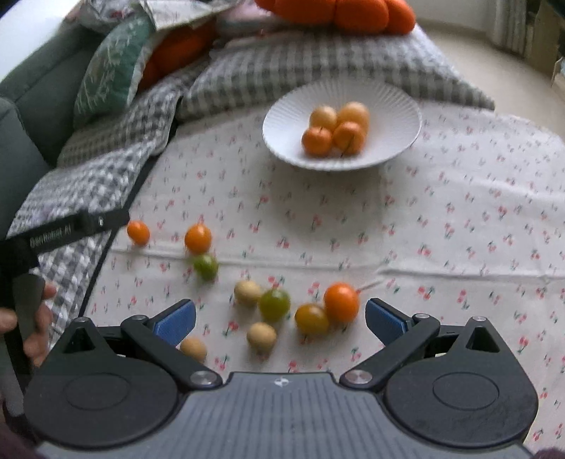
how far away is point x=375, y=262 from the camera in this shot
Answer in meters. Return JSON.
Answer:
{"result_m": 0.248}
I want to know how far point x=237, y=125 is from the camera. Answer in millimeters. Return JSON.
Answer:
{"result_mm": 422}
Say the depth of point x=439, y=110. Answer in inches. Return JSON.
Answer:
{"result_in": 13.0}
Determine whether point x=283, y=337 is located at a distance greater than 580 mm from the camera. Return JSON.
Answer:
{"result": false}
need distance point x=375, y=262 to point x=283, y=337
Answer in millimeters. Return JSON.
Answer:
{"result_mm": 115}
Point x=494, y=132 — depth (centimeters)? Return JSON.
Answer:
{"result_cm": 29.1}
